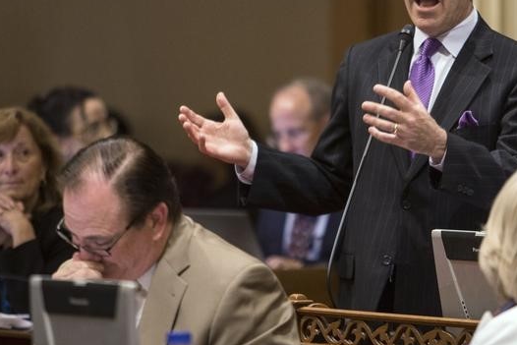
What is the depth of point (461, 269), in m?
6.590
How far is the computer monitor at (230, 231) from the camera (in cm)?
1189.8
